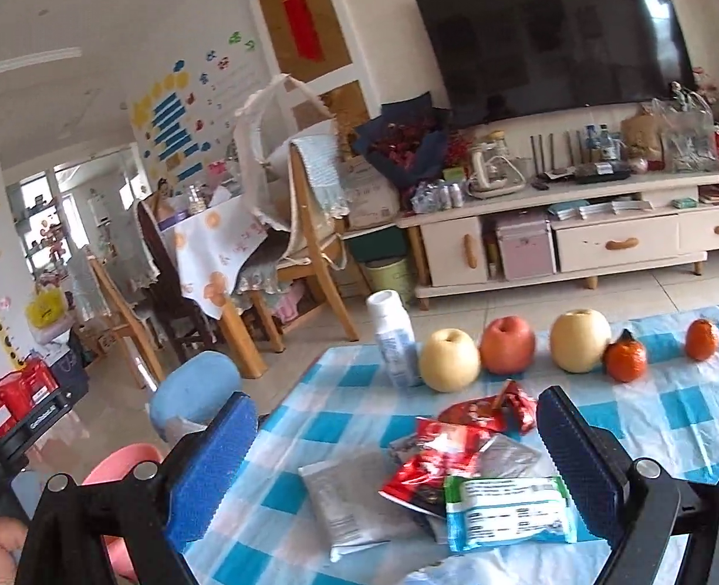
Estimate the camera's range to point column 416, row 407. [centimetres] around 44 cm
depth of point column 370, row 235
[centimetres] around 164 cm
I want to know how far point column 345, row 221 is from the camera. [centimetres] around 175 cm
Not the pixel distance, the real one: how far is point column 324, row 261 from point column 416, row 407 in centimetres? around 114 cm
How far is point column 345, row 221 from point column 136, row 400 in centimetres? around 161 cm
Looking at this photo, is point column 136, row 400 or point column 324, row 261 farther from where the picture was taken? point column 136, row 400
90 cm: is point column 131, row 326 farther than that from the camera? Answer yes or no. yes
